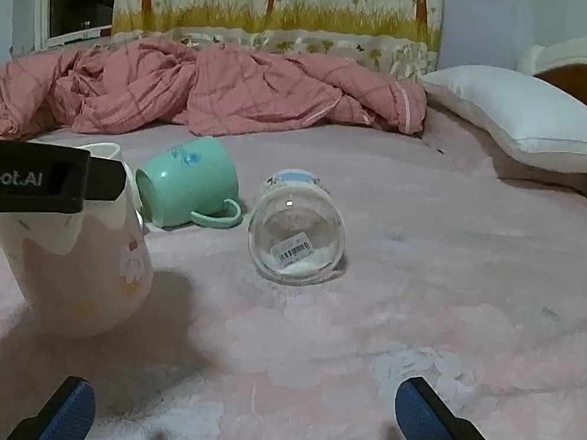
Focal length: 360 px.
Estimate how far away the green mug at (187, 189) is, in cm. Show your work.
Real span ≈ 8.7 cm
Endpoints: (182, 144), (192, 222)
Span in the image = √((192 − 182)² + (222 − 144)²) = 79 px
Distance from the camera = focal length × real span ÷ span in the image = 360 × 8.7 ÷ 79 = 39.6 cm
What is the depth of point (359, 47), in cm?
102.0
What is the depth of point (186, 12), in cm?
103.6
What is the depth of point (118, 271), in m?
0.181
